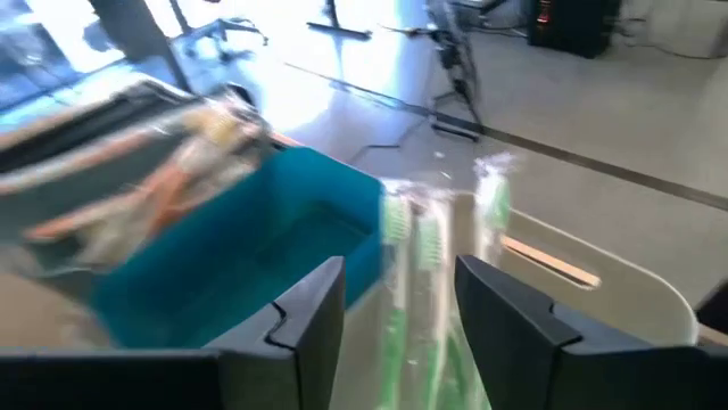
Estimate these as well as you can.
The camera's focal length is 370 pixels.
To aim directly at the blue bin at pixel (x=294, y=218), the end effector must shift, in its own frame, down.
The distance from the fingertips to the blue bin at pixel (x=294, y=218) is 24.0 cm.
